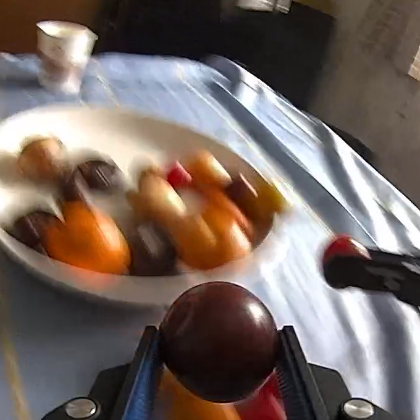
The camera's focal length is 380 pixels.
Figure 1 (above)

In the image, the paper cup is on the left.
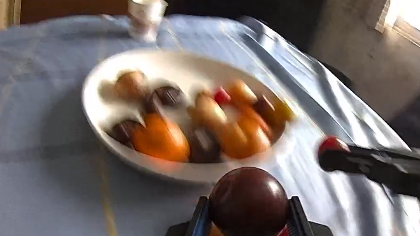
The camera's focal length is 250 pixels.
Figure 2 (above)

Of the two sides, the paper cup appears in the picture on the left.
